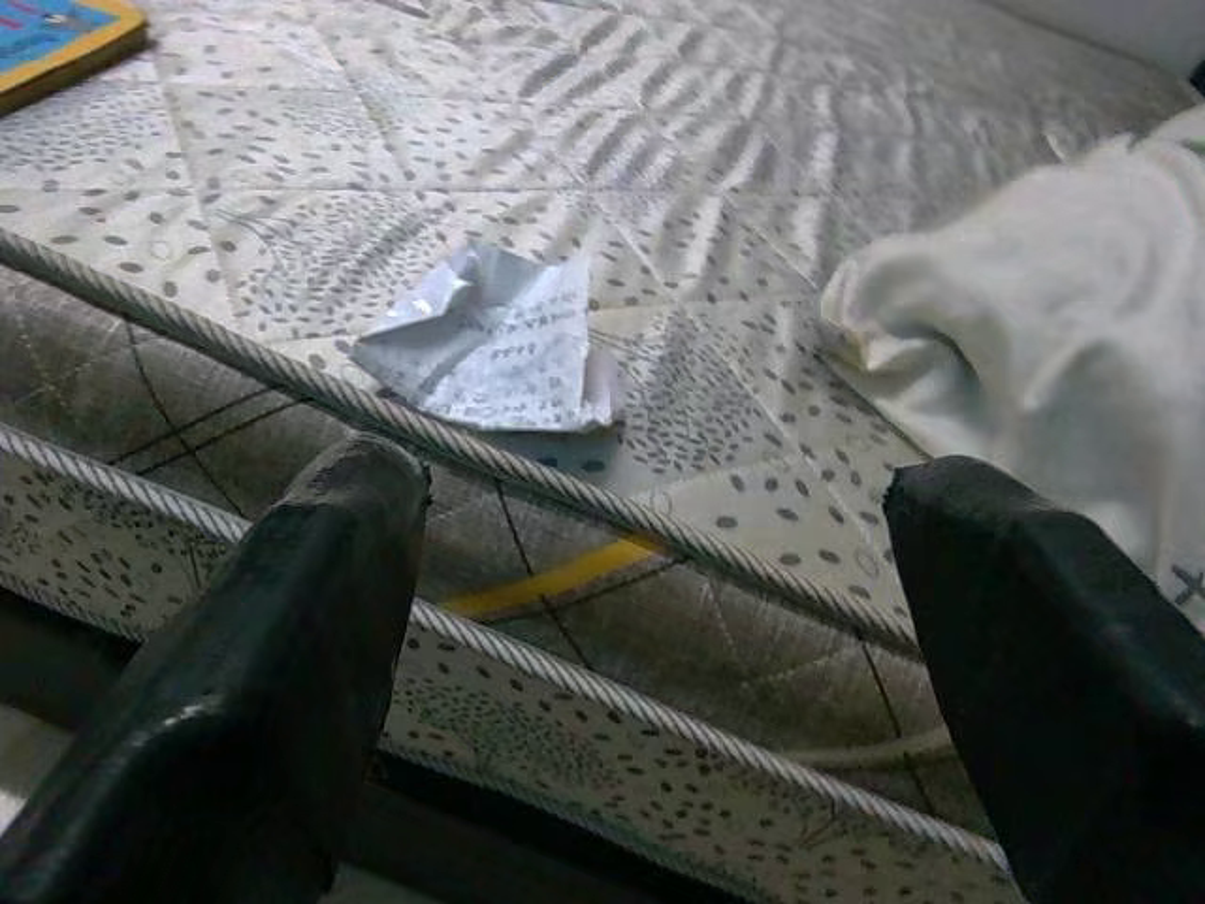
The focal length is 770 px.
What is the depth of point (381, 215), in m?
0.36
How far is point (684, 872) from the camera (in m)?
0.39
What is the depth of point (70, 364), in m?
0.28
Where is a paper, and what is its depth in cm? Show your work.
Position in the image: (482, 347)
Opposite edges: (370, 330), (589, 341)
Span in the image = √((589 − 370)² + (341 − 330)²) = 219 px
Real span ≈ 7.9 cm
Depth = focal length × real span ÷ span in the image = 770 × 7.9 ÷ 219 = 27.8 cm
